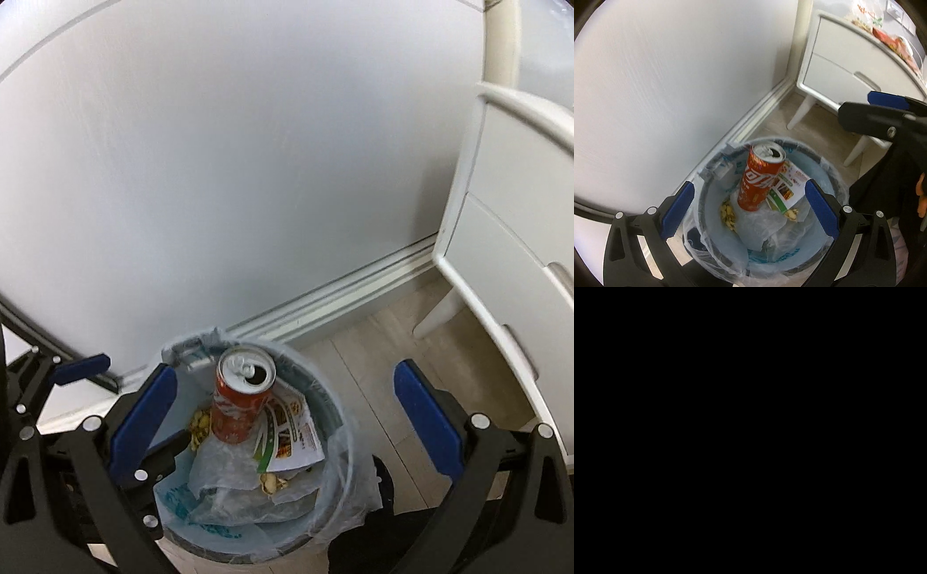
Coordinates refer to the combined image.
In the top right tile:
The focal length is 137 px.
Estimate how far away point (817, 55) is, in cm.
28.5
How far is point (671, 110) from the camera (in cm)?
23.4
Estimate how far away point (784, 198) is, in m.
0.256
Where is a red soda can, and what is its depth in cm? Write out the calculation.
Position in the image: (761, 179)
Edges: (743, 172), (773, 180)
Apparent span = sqrt((773 - 743)**2 + (180 - 172)**2) = 31 px
True span ~ 5.2 cm
Distance from the camera = focal length * true span / apparent span = 137 * 5.2 / 31 = 23.0 cm
